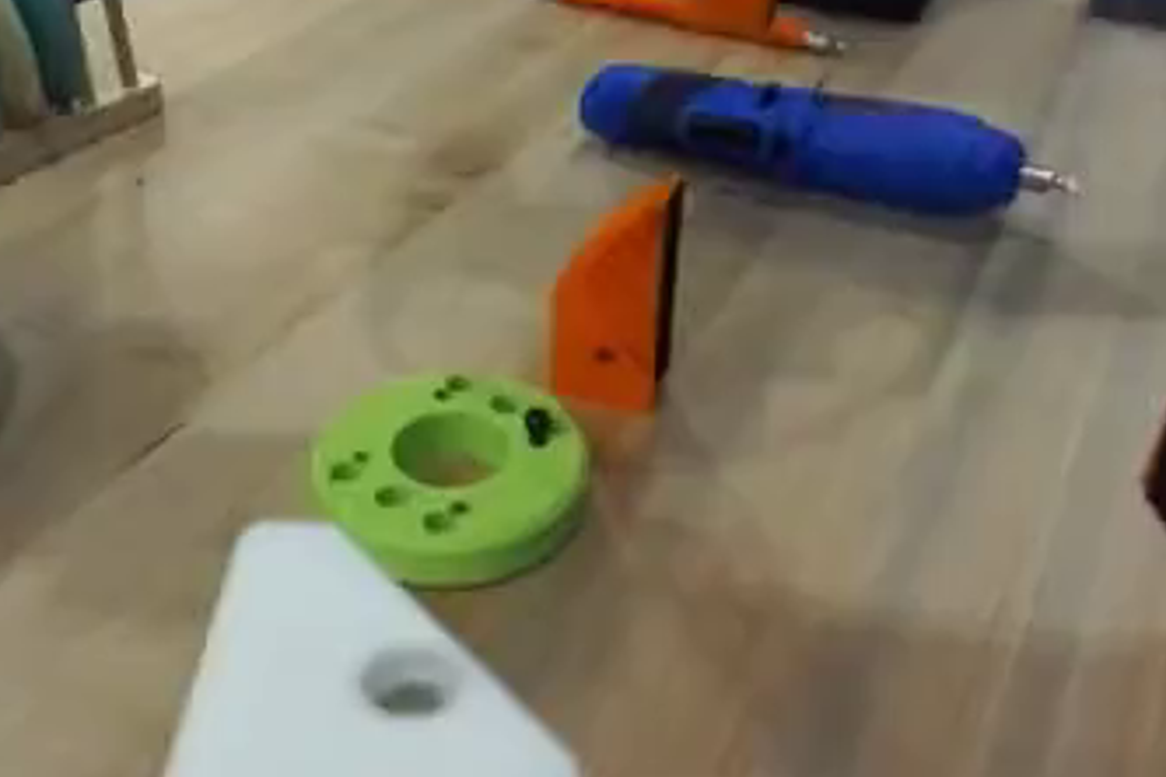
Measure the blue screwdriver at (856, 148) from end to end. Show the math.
True span ≈ 23.8 cm
Edge pixels: (579, 109), (1074, 180)
Span in pixels = √((1074 - 579)² + (180 - 109)²) = 500 px
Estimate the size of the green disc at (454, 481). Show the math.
True span ≈ 8.6 cm
Edge pixels: (313, 481), (586, 481)
Span in pixels = 586 - 313 = 273 px
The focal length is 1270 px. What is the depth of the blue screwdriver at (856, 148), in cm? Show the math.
Depth = focal length × true span / span in pixels = 1270 × 23.8 / 500 = 60.5 cm
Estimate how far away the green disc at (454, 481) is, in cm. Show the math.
Depth = focal length × true span / span in pixels = 1270 × 8.6 / 273 = 40.0 cm
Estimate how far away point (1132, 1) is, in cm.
78.0
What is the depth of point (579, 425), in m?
0.46
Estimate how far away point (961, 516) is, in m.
0.42
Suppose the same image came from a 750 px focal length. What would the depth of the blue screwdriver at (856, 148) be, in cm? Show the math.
Depth = focal length × true span / span in pixels = 750 × 23.8 / 500 = 35.7 cm
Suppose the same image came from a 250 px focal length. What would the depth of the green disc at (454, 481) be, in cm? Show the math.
Depth = focal length × true span / span in pixels = 250 × 8.6 / 273 = 7.9 cm
